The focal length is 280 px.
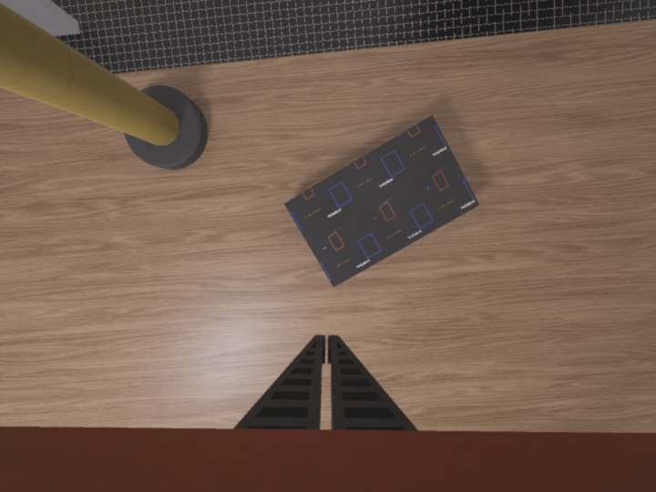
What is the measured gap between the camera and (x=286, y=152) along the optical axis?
329 mm

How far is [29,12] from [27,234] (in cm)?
129.7

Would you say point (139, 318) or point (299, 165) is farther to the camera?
point (139, 318)

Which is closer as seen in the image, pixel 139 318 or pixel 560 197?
pixel 560 197

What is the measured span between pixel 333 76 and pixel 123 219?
1.008ft

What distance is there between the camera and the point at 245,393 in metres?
0.363

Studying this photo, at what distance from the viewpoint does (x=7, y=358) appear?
365 millimetres

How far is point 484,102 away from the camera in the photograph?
31.8 centimetres

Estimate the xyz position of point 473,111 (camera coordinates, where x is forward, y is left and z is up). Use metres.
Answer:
(0.320, -0.169, 0.156)

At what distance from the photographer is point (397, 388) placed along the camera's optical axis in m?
0.358

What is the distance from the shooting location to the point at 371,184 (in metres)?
0.297

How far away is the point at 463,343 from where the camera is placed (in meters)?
0.350

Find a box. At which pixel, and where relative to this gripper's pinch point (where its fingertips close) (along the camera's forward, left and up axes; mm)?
[383, 202], offset (162, -60, 94)

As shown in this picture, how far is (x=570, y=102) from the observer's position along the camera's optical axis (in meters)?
0.316

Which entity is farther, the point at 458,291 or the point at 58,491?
the point at 458,291

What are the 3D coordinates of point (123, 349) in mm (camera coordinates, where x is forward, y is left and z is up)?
(361, 268, -135)

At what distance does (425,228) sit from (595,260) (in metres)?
0.225

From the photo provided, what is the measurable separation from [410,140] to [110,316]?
0.425m
